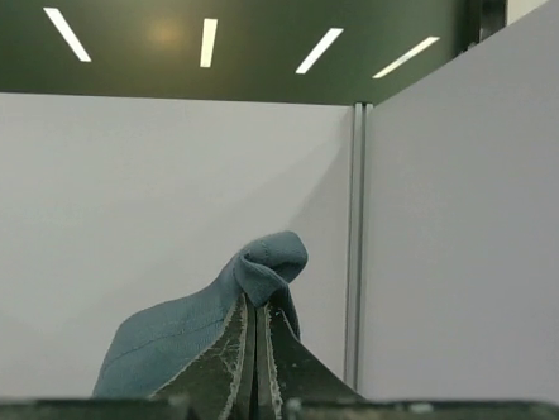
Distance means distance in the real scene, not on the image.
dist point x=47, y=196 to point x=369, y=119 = 22 in
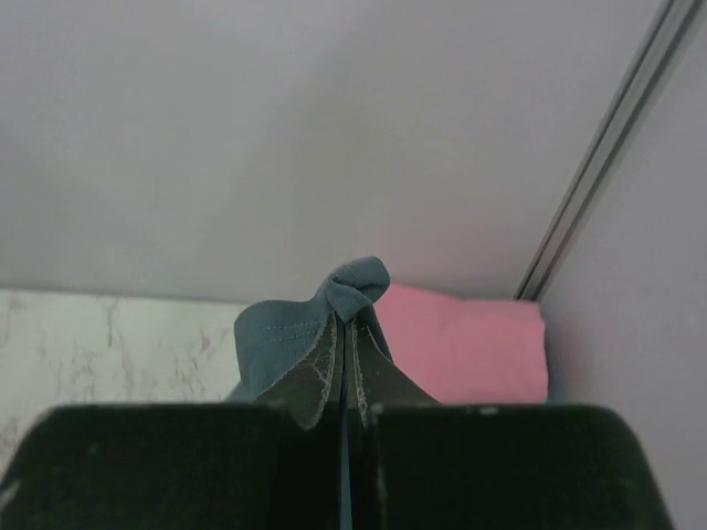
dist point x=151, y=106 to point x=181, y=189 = 5 in
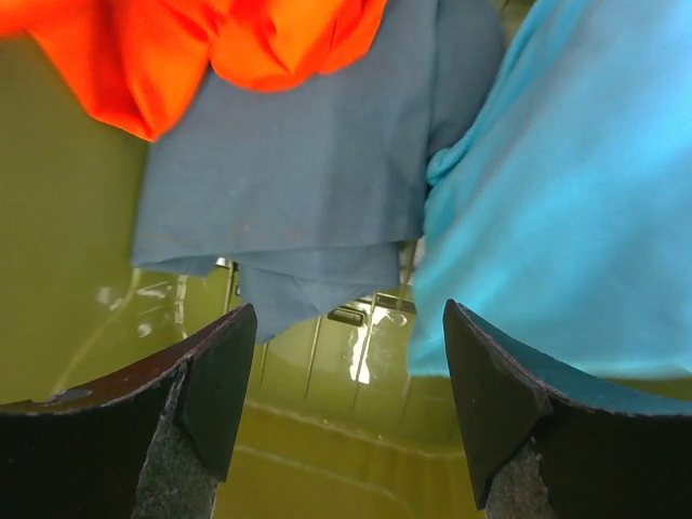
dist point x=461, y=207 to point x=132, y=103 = 6 in
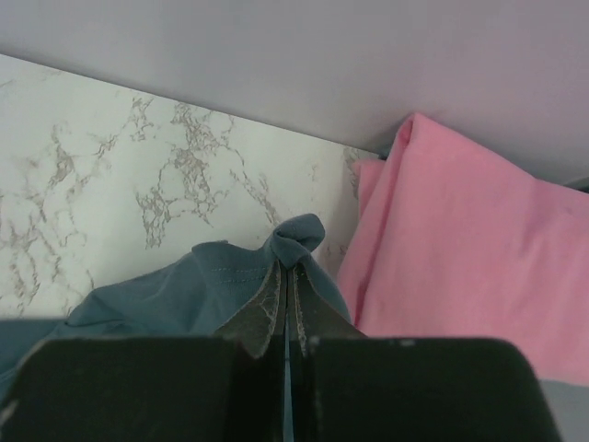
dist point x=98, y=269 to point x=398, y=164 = 10 in
